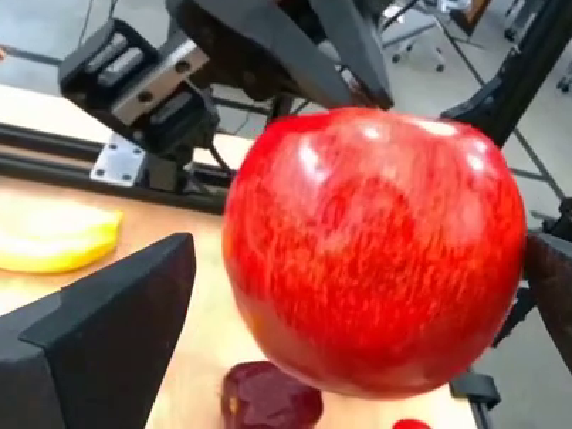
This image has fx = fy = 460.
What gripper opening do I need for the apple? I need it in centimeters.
6.7 cm.
